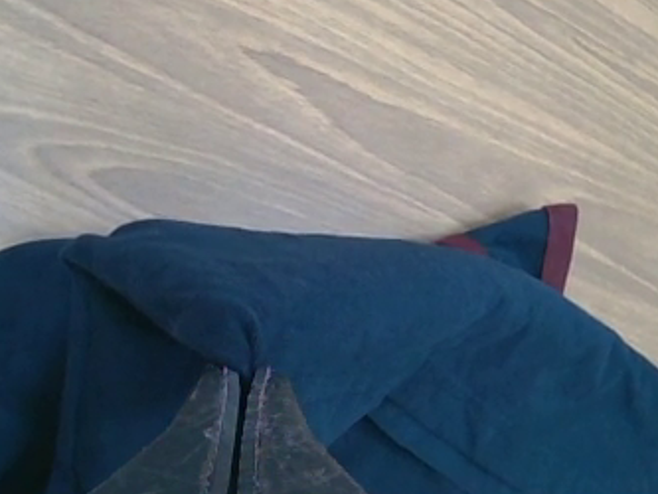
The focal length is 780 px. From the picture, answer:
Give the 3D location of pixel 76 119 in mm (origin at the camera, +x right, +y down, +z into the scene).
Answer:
(-100, -50, 304)

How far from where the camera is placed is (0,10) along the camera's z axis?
0.960ft

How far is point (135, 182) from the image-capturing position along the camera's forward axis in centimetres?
31.4

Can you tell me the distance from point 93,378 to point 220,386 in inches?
5.99

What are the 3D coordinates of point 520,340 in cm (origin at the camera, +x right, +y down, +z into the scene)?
(9.0, 4.5, 36.9)

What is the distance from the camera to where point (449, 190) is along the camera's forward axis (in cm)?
39.4

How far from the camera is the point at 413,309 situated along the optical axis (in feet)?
1.047

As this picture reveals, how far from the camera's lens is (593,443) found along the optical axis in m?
0.397

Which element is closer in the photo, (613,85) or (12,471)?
(12,471)

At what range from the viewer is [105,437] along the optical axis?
0.842 ft

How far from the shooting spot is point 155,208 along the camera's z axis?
317 mm

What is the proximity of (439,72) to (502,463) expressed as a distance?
195 millimetres

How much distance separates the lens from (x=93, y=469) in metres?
0.254

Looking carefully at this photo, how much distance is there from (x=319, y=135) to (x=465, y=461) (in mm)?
167

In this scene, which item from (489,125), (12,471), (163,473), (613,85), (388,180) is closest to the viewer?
(163,473)

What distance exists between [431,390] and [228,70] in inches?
6.67

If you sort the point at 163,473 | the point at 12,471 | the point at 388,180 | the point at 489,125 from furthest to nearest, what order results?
1. the point at 489,125
2. the point at 388,180
3. the point at 12,471
4. the point at 163,473

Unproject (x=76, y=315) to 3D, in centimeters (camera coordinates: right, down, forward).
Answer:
(-8.9, 2.4, 26.7)

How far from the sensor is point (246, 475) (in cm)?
9.0

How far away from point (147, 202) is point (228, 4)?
9.5 centimetres

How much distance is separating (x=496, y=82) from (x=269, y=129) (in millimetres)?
137

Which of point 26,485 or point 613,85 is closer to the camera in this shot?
point 26,485

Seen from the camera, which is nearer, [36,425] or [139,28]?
[36,425]
